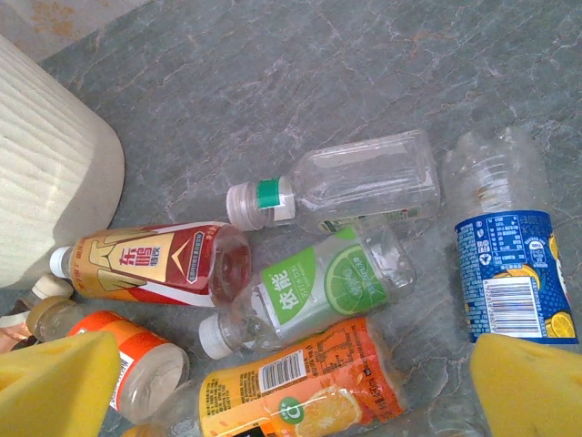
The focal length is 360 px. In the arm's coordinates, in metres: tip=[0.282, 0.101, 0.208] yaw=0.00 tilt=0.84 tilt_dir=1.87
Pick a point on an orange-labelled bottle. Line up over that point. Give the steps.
Orange-labelled bottle: at (309, 377)
Going straight down, the gripper lands at: (366, 344)
Gap right in the picture ≈ -0.036 m
Gap up in the picture ≈ -0.019 m
Picture right, in the arm's axes = (cos(yaw), sin(yaw)) = (cos(0.00), sin(0.00)) = (1.000, 0.000)
Picture up, in the arm's axes = (-sin(yaw), cos(yaw)) = (0.000, 1.000)
Move = gap right × picture right + gap up × picture up = -0.036 × (1.000, 0.000) + (-0.019) × (0.000, 1.000) = (-0.036, -0.019) m
Goal = tip + move = (0.282, 0.101) + (-0.036, -0.019) = (0.246, 0.082) m
Distance to move = √((-0.036)² + (-0.019)²) = 0.041 m
Lined up before moving (within 0.02 m)? 0.041 ≥ 0.02, so no
